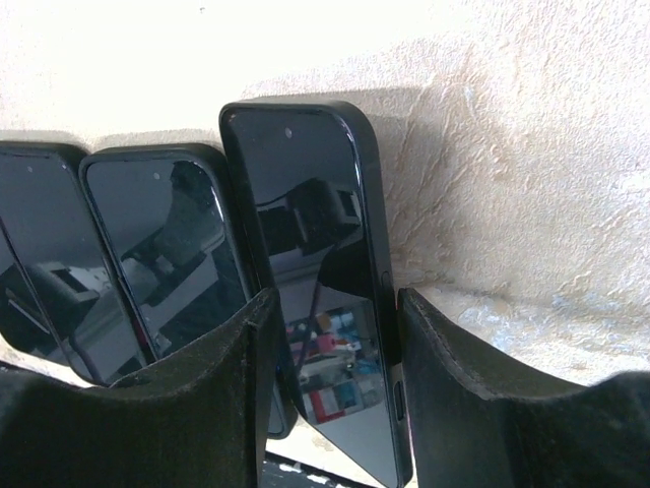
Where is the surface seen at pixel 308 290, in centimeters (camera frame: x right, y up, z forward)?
(-0.6, -1.6, 15.6)

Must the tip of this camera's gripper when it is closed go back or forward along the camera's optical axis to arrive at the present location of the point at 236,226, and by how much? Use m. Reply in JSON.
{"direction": "forward", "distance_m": 0.022}

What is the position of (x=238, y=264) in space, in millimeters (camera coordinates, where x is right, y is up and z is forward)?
(-35, -8, 178)

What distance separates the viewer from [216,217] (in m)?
0.171

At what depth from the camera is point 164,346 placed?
226 millimetres

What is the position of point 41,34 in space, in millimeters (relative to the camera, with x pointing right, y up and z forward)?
(-113, 84, 180)

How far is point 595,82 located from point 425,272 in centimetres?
7.7

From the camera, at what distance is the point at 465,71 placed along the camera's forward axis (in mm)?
122

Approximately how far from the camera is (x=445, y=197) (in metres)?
0.141

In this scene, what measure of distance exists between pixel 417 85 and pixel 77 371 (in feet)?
0.880

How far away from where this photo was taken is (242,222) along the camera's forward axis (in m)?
0.173

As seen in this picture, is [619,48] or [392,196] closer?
[619,48]

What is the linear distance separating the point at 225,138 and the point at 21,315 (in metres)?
0.217

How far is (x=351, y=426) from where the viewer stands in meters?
0.173

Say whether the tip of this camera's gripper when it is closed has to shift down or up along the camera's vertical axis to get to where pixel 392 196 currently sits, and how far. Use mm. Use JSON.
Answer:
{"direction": "up", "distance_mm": 34}

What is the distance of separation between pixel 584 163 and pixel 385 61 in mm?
63

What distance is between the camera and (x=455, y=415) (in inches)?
2.89

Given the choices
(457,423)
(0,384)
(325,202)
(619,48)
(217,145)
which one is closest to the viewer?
(0,384)

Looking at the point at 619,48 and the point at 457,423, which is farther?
the point at 619,48

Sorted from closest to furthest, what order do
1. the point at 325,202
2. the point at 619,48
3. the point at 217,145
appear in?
the point at 619,48 → the point at 325,202 → the point at 217,145

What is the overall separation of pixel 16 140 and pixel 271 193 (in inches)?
5.82

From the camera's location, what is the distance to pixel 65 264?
229 mm

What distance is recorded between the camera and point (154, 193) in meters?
0.179

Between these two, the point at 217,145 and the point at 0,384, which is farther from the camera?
the point at 217,145

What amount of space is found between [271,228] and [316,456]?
0.147 metres

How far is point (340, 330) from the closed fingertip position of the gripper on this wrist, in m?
0.014

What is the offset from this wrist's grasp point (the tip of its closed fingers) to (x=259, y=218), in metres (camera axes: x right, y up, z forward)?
(-0.027, 0.027, 0.006)
